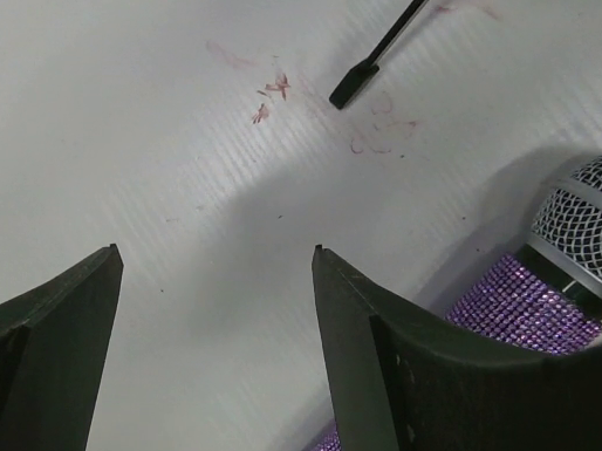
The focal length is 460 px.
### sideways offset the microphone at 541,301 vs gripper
right 115 millimetres

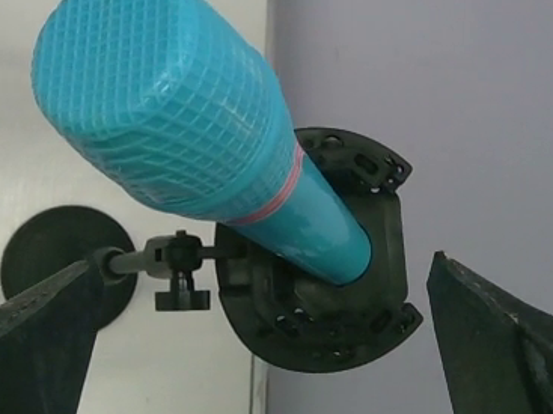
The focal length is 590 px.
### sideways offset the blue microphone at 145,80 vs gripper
left 19 millimetres

